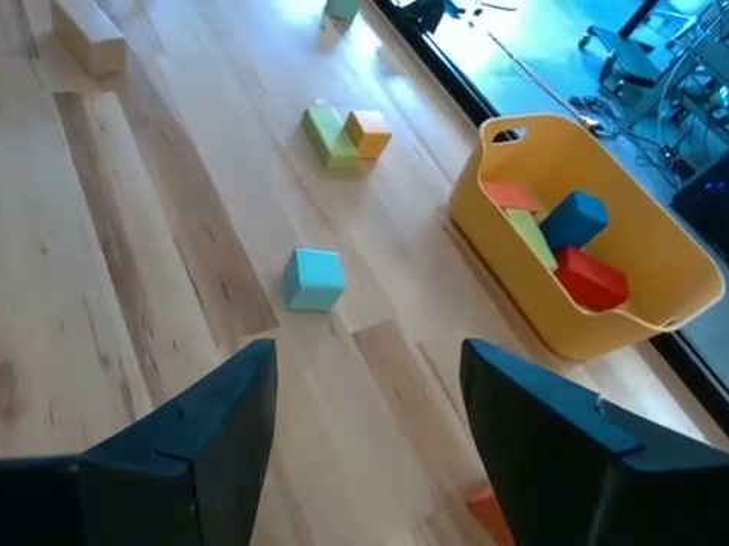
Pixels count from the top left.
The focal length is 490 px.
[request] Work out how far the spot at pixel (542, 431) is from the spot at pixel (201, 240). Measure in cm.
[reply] ~28.4 centimeters
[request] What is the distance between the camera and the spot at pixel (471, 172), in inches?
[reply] ~16.0 inches
